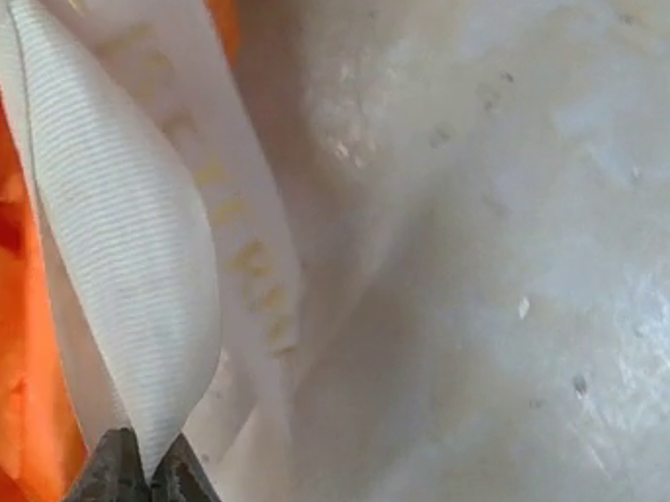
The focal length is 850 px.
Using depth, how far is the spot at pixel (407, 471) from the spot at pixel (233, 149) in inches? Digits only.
3.0
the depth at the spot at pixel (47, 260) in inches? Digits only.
5.1
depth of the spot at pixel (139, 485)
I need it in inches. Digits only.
4.2
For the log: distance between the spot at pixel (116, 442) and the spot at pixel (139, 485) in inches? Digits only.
0.7
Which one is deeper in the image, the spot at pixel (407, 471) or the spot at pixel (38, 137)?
spot at pixel (407, 471)
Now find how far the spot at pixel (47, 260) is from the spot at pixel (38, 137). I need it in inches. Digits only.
0.8
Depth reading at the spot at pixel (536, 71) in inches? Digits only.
6.5
